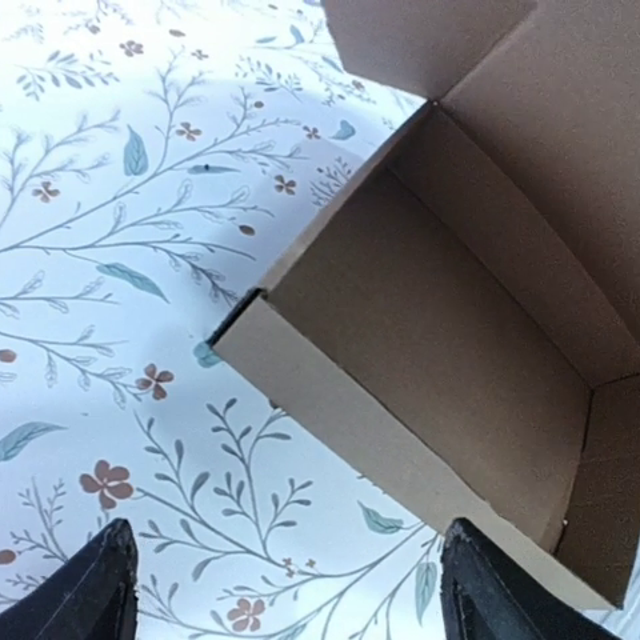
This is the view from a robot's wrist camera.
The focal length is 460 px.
Question: Which way should I jog the tool to line it up with the box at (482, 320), left or right?
Answer: Right

Question: distance camera the box
Answer: 277 millimeters

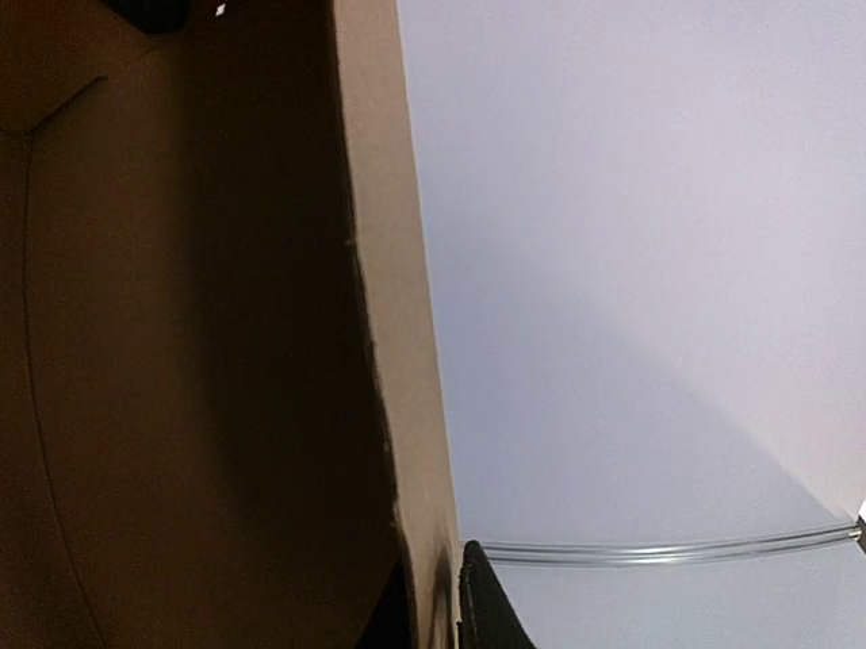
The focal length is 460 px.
Question: Which way should I jog the tool to line it up with the cardboard at (223, 467), left or right?
Answer: Left

Question: distance camera the cardboard at (223, 467)
Answer: 147 millimeters

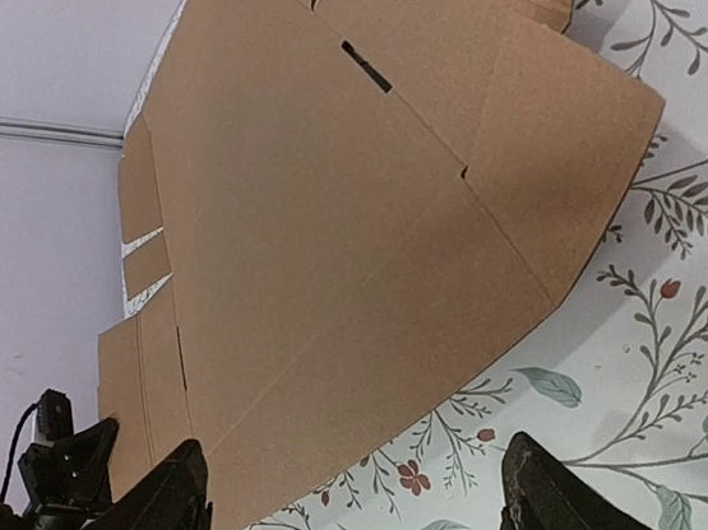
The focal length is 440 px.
Question: Which way should I jog the tool to line it up with the cardboard at (382, 173), left or right?
Answer: Right

Question: distance camera the cardboard at (382, 173)
Answer: 199 millimeters

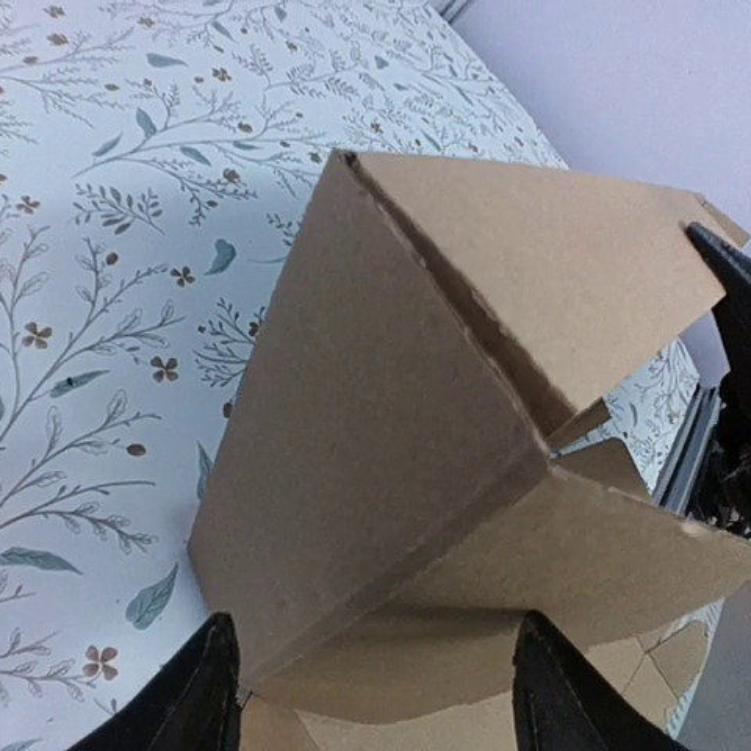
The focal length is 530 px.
Question: distance camera the box at (390, 512)
Answer: 84 millimeters

